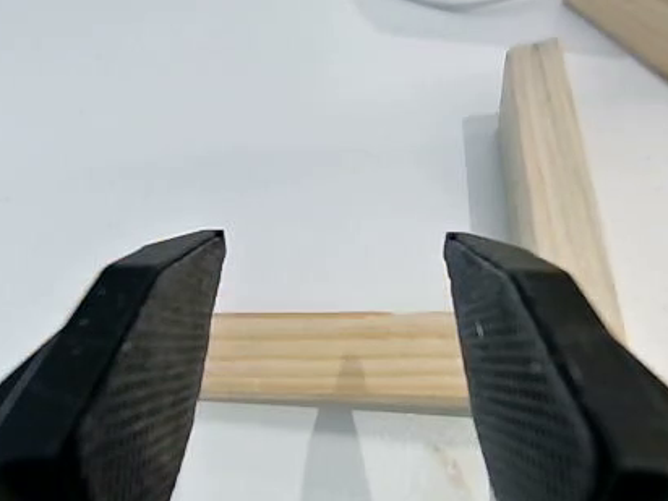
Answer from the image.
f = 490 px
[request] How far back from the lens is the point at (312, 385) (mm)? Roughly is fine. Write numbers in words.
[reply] One hundred fifty-one millimetres
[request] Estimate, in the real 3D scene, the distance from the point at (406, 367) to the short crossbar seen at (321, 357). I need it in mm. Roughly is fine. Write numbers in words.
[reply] Twenty-six millimetres
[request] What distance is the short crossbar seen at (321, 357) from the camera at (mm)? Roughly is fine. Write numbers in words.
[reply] One hundred fifty-five millimetres
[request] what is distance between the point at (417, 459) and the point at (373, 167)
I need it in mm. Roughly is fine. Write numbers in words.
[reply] One hundred eighteen millimetres
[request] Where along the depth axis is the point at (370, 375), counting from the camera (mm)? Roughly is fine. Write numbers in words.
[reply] One hundred fifty-two millimetres
